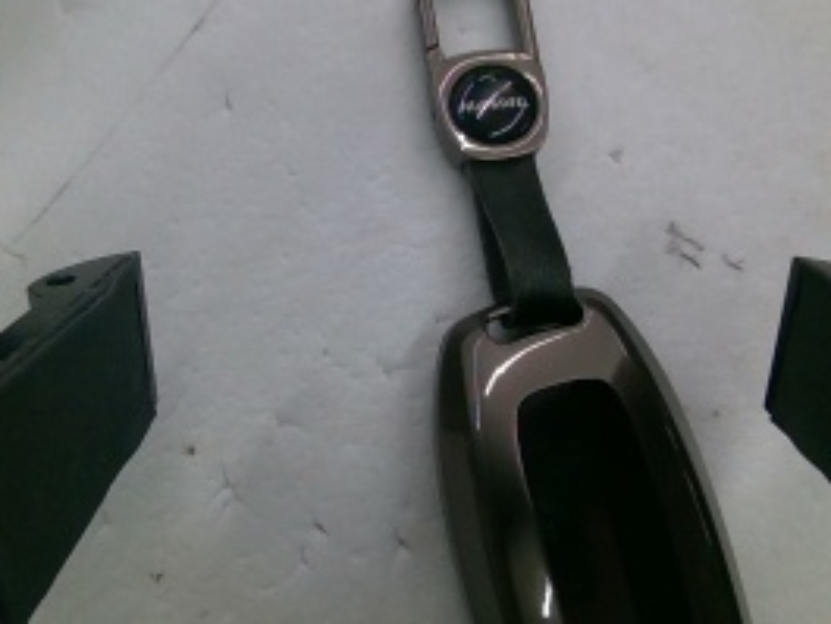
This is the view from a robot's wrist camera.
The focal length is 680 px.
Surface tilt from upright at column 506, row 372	77°
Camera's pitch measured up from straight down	8°
